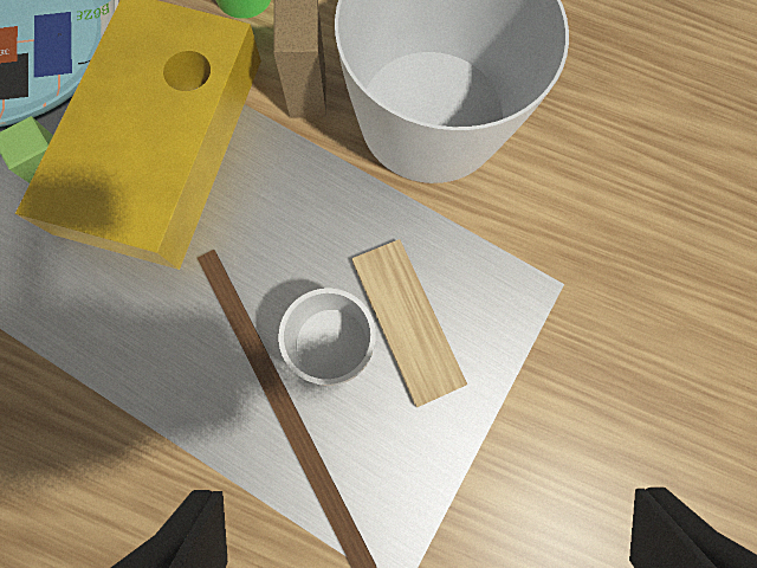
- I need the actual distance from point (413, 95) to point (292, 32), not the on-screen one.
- Roughly 0.095 m
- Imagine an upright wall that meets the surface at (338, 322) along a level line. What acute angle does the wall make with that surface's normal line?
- Roughly 0°
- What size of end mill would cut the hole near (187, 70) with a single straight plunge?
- Roughly 0.029 m
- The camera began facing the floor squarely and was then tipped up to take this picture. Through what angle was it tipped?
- Roughly 14°
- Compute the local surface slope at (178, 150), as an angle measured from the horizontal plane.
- Roughly 0°
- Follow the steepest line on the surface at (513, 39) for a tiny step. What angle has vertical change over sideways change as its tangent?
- Roughly 81°
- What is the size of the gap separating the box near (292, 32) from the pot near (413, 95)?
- Roughly 0.013 m
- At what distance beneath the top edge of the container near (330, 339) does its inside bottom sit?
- Roughly 0.038 m
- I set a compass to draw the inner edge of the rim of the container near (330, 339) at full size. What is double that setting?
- Roughly 0.046 m
